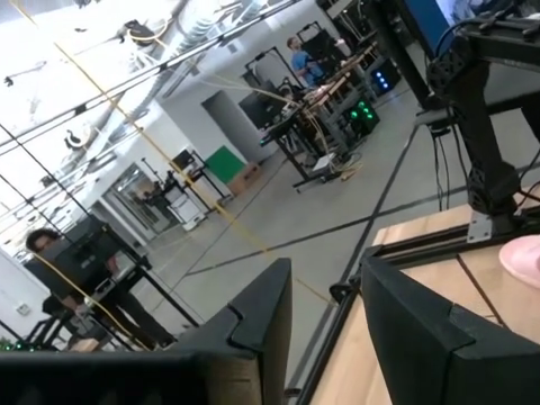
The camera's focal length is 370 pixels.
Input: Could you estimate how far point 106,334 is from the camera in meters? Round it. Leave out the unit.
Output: 3.0
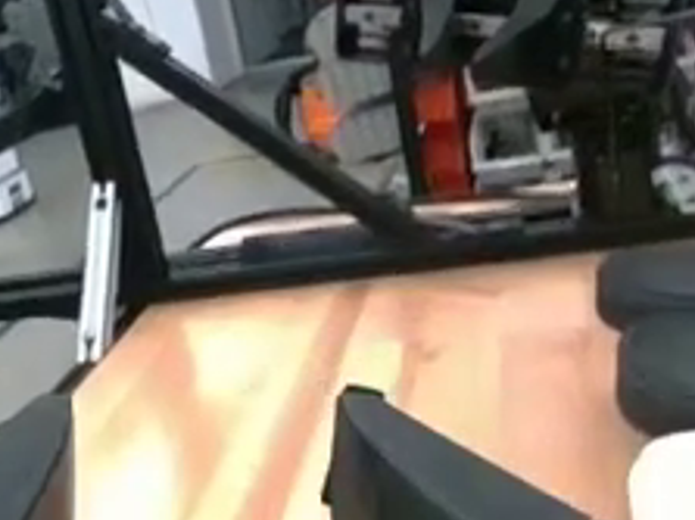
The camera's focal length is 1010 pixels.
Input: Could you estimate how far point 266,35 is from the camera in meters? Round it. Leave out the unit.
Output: 5.1
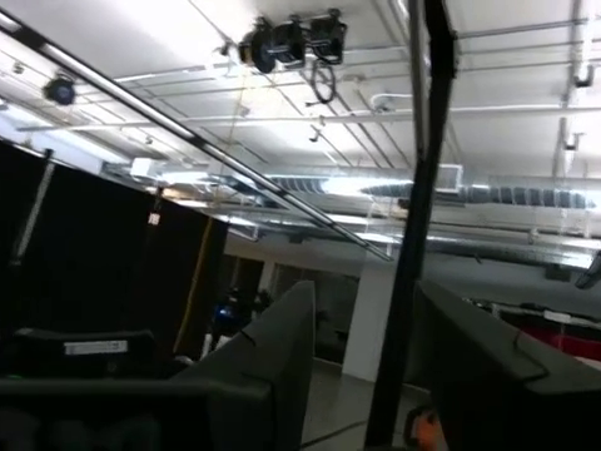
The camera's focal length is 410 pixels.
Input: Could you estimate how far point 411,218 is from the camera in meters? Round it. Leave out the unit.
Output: 0.7
